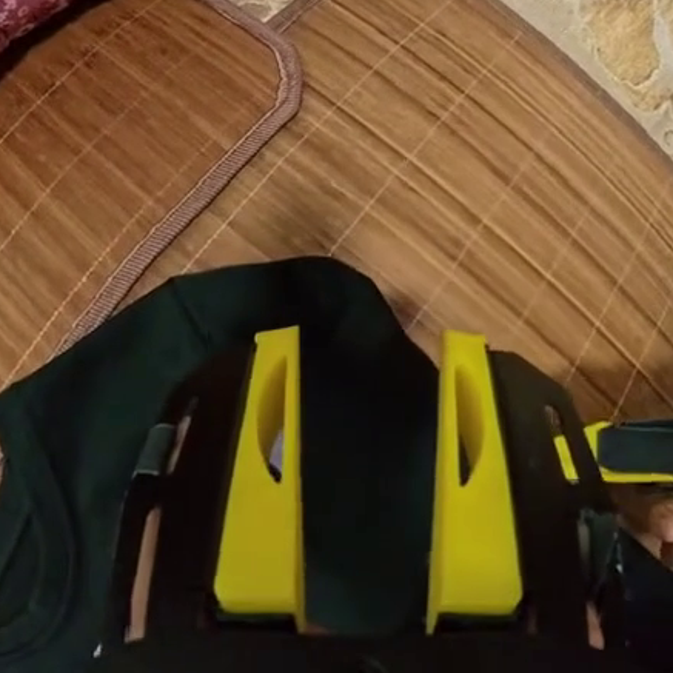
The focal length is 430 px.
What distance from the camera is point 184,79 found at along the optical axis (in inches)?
10.60

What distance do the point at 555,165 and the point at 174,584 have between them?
1.198 ft

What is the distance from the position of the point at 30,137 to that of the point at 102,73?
0.227 feet

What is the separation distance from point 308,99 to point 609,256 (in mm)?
262

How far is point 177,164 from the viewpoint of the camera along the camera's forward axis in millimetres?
265

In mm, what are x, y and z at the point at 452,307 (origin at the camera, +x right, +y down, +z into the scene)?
(77, -20, 284)

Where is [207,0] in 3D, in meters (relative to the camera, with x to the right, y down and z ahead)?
(-0.105, -0.263, 0.277)

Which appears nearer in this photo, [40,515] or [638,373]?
[40,515]

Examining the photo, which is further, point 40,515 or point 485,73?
point 485,73

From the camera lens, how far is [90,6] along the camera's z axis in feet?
0.855

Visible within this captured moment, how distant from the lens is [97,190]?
0.836 ft

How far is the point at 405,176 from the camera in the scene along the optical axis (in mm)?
289

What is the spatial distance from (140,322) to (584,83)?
0.419 meters

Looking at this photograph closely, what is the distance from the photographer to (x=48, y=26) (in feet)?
0.831

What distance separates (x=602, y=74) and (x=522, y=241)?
0.711 feet

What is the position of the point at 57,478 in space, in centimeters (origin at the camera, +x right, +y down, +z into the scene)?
(-16.9, 8.4, 22.5)

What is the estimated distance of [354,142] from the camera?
0.941ft

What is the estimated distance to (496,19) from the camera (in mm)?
318

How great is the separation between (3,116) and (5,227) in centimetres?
9.2

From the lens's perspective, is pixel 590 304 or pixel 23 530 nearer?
pixel 23 530

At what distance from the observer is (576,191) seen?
30.9 centimetres
